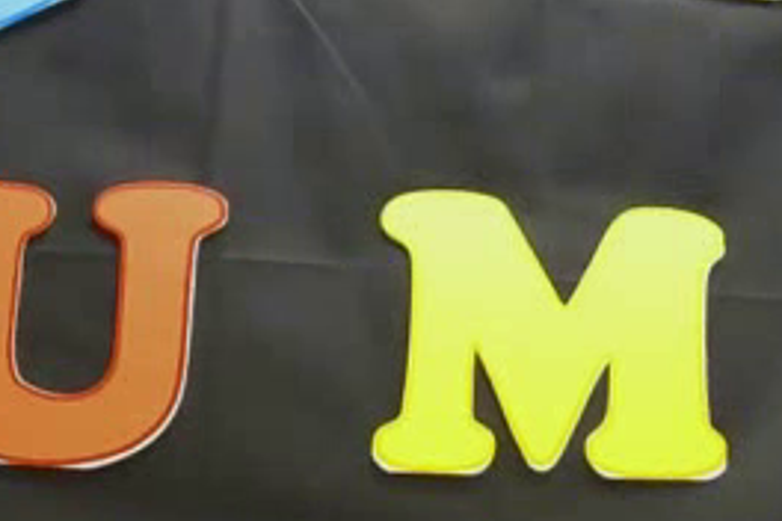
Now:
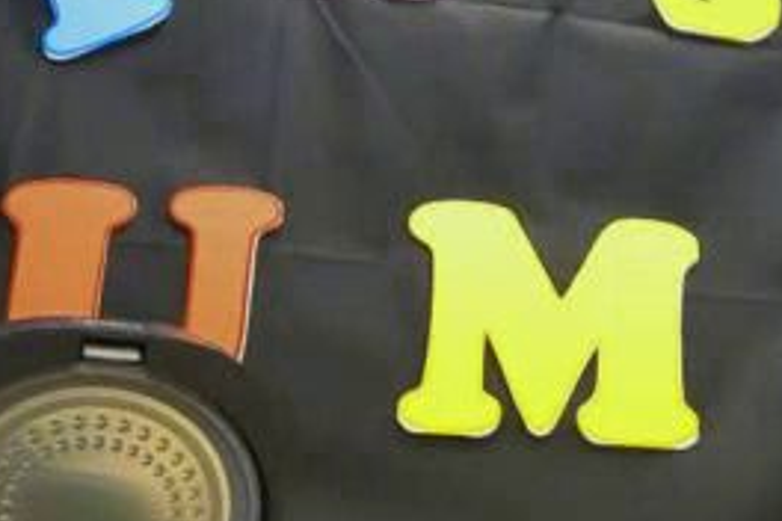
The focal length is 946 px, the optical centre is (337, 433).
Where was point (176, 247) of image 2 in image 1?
[103, 257]
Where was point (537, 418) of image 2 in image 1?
[539, 450]
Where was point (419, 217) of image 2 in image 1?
[392, 212]
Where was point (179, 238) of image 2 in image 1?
[106, 246]
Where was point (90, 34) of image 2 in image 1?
[1, 9]
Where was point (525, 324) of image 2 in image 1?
[523, 336]
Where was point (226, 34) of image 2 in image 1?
[159, 2]
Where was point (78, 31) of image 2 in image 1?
out of view
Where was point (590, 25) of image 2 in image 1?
out of view
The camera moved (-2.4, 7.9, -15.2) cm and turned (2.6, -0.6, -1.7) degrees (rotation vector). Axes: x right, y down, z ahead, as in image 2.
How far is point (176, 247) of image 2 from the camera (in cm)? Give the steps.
In image 1: (103, 257)
Lens distortion: too large to triangulate
Depth: about 100.5 cm
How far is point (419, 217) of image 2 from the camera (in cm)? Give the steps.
In image 1: (392, 212)
Lens distortion: too large to triangulate
Depth: about 100.2 cm
